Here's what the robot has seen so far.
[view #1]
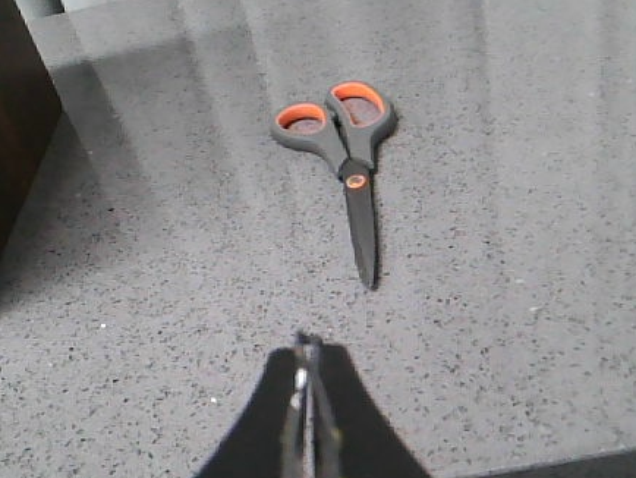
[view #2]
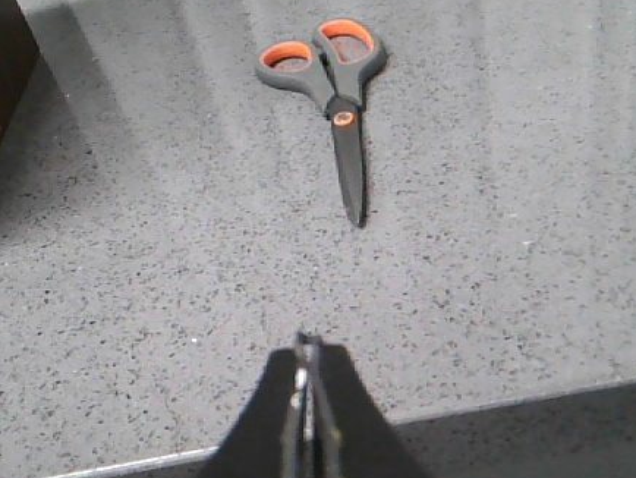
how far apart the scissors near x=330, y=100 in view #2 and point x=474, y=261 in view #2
5.7 inches
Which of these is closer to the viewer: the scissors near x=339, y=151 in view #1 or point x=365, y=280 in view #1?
point x=365, y=280 in view #1
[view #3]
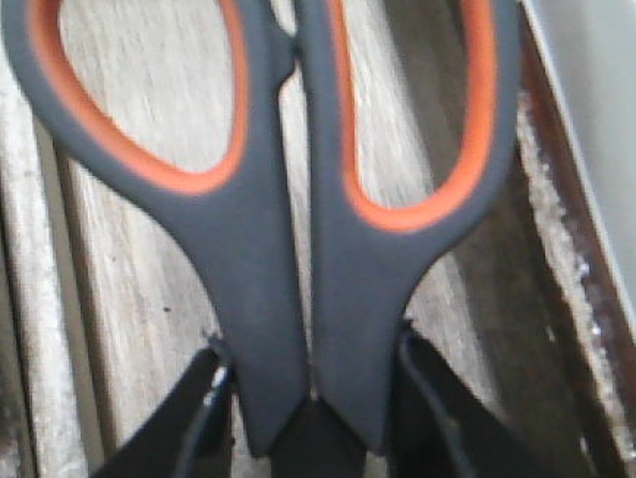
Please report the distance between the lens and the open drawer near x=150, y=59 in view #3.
8.4 inches
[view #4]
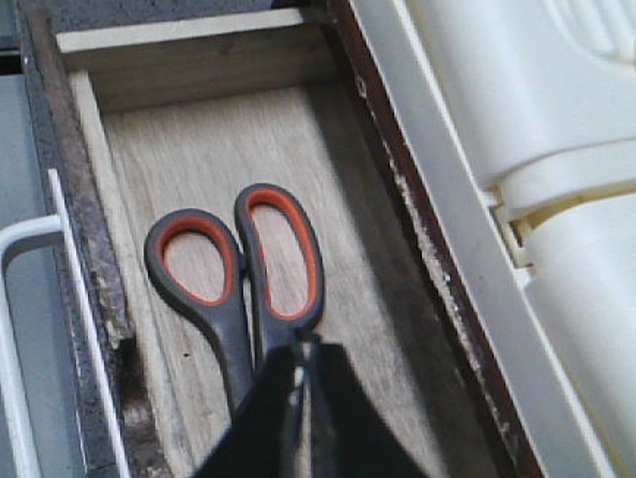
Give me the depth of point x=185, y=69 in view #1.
23.3 inches
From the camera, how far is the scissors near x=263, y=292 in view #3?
4.0 inches
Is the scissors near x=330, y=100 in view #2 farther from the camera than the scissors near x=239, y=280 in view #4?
yes
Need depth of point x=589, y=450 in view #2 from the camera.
10.5 inches
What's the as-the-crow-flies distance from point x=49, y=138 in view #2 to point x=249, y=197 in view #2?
6.4 inches
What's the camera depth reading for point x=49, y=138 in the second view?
17.5 inches
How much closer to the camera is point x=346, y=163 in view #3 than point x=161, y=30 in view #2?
17.6 inches
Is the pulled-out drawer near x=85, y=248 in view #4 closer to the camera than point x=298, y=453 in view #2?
no
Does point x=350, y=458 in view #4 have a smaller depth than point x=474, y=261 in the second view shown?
yes
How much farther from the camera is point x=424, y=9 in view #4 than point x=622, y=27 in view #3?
4.8 inches
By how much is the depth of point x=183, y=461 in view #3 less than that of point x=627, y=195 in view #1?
10.9 inches
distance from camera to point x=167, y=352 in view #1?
13.3 inches
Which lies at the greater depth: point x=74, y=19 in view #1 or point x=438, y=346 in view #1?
point x=74, y=19 in view #1
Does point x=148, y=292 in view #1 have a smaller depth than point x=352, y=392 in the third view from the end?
no
